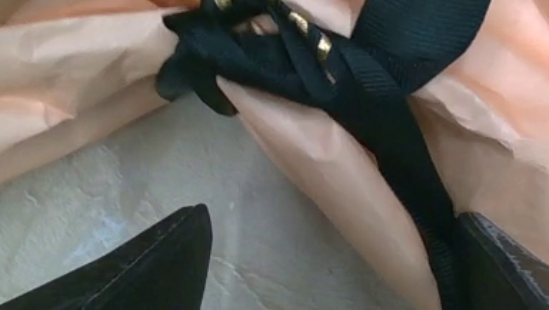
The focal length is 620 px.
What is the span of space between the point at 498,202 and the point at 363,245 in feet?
0.107

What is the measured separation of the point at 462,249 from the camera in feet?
0.435

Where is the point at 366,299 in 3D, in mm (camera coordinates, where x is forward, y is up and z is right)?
(172, -40, 26)

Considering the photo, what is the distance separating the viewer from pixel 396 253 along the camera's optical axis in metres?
0.131

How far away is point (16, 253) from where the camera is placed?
7.34 inches

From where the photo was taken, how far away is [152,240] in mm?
122

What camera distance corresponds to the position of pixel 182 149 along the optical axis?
0.607 ft

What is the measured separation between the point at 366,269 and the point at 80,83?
3.51 inches

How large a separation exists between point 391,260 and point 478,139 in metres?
0.033

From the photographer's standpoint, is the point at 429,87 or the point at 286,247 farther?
the point at 286,247

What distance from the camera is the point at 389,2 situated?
120 millimetres

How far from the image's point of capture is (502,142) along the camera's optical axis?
0.129 meters

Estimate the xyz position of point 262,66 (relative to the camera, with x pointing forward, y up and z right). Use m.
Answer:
(0.123, 0.018, -0.002)

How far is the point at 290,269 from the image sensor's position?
176mm

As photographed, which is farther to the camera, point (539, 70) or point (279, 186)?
point (279, 186)

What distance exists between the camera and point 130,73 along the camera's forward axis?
0.138m

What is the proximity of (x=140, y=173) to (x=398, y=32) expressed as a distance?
95 mm

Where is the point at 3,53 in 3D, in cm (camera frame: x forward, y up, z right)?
(13.2, 2.1, -5.4)

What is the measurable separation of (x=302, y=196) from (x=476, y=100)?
6.6 cm

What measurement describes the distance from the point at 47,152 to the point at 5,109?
0.026 metres
